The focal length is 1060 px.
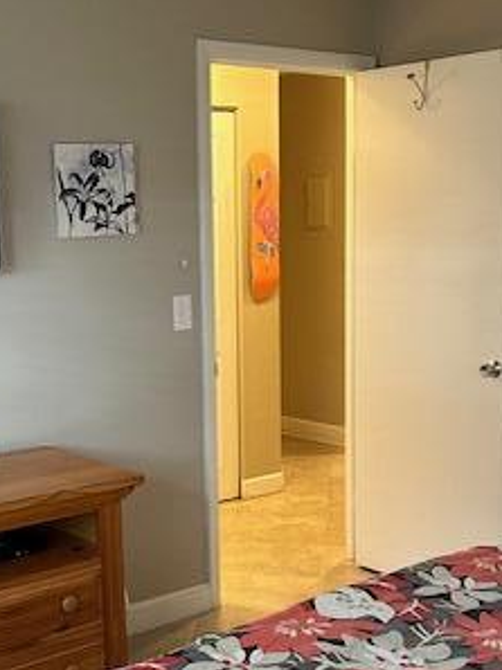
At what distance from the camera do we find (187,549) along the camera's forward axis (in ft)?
13.1

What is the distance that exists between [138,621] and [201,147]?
1758 millimetres

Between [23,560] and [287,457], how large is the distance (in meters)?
3.94

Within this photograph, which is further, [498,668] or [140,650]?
[140,650]

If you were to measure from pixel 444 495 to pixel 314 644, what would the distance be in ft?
7.13

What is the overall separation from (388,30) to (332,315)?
9.68 ft

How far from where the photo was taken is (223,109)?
561cm

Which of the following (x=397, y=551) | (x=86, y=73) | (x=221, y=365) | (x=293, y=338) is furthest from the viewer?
(x=293, y=338)

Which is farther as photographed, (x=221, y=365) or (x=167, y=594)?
(x=221, y=365)

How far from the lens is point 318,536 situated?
5045mm

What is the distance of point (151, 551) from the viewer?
389 centimetres

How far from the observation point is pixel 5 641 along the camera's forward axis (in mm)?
2821

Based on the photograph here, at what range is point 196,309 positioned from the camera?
394cm

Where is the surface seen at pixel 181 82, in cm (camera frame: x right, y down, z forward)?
(-25, -90, 384)

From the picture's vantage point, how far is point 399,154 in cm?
417

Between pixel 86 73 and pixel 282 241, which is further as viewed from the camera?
pixel 282 241

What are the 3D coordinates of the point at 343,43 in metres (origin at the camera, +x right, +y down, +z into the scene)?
(0.37, -1.16, 4.33)

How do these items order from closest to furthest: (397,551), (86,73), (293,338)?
(86,73), (397,551), (293,338)

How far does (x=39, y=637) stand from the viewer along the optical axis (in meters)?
2.90

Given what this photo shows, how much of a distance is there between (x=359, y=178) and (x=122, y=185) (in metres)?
1.10

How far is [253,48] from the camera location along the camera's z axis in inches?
158

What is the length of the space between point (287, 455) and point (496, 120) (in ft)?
11.5

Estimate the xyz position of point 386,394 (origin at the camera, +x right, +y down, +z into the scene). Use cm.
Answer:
(55, 25, 433)
